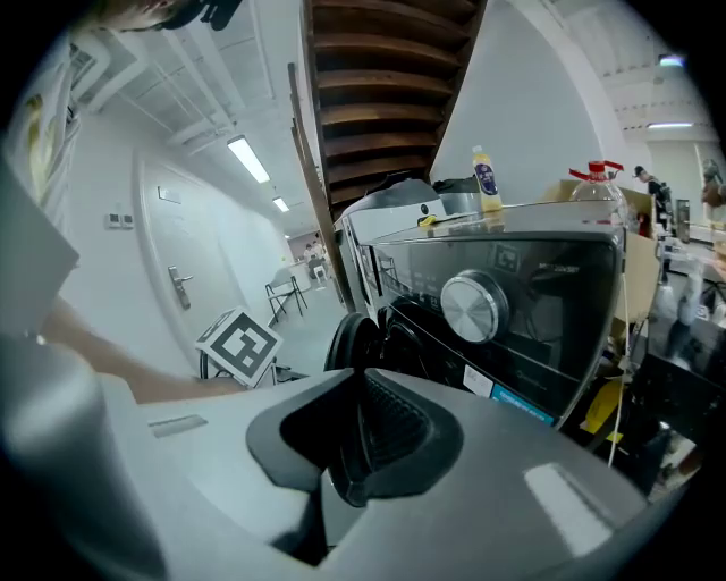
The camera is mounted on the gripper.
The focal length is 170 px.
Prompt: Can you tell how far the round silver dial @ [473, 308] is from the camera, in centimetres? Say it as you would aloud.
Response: Twelve centimetres

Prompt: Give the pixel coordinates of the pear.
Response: Not in this picture

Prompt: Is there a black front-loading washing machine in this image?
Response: Yes

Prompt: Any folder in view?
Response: No

